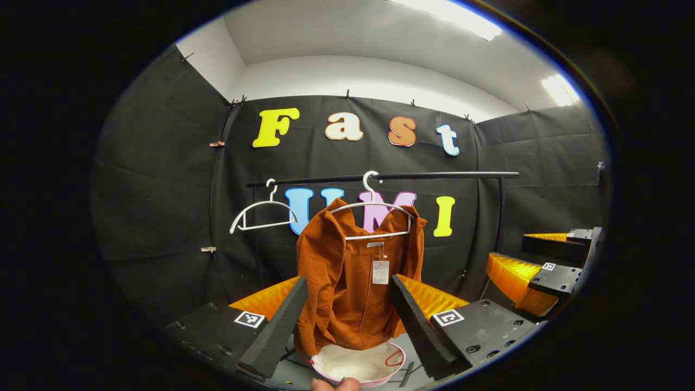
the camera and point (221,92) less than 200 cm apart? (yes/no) yes
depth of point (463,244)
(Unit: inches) About 39.5 in from the camera.
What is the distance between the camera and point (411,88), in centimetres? Estimated at 114.6 cm.
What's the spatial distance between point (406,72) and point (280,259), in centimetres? About 204.9 cm apart.
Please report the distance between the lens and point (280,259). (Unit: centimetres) 89.2 cm from the camera.
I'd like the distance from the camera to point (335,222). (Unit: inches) About 14.7 in.
